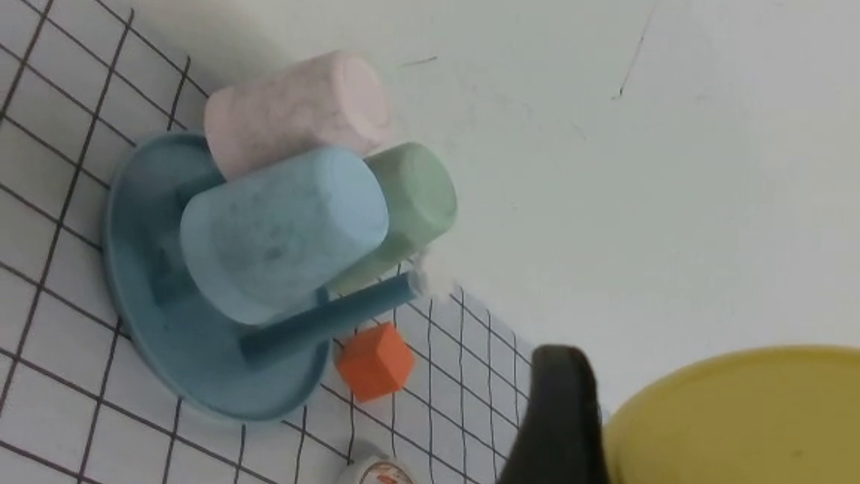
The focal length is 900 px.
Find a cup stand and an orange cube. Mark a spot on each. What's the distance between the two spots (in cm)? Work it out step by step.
Cup stand: pixel (166, 300), depth ≈ 48.1 cm
Orange cube: pixel (371, 362), depth ≈ 58.3 cm
Gap in the image plane ≈ 10.9 cm
Depth gap = 58.3 - 48.1 = 10.2 cm
Total distance = sqrt(gap in the image plane^2 + depth gap^2) = sqrt(10.9^2 + 10.2^2) = 14.9 cm
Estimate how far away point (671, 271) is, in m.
0.792
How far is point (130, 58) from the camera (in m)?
0.550
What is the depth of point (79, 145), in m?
0.484
